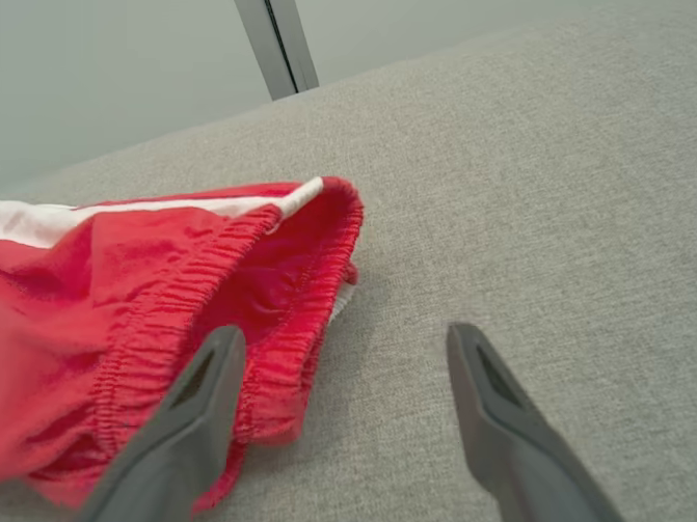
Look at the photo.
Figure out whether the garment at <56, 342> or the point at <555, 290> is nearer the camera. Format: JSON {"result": "garment at <56, 342>"}
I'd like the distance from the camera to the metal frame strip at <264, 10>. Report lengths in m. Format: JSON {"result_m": 0.697}
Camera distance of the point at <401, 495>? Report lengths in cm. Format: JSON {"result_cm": 14.2}
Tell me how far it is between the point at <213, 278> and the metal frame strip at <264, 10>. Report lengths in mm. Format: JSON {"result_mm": 649}
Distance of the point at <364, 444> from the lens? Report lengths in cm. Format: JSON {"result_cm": 15.6}
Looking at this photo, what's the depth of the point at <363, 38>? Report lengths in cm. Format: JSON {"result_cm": 72.0}
